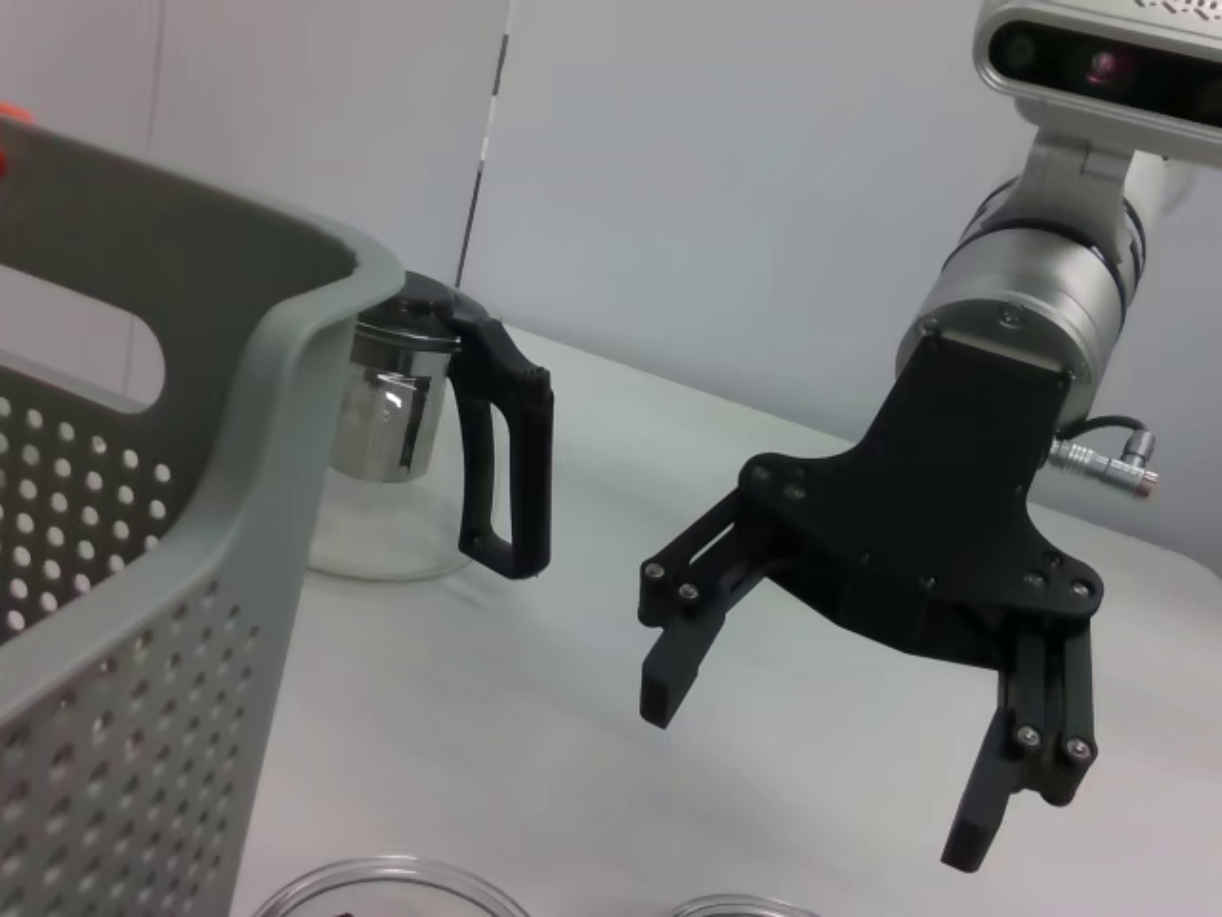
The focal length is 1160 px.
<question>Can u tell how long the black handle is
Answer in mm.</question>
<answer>109</answer>
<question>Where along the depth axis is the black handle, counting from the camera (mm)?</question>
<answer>467</answer>
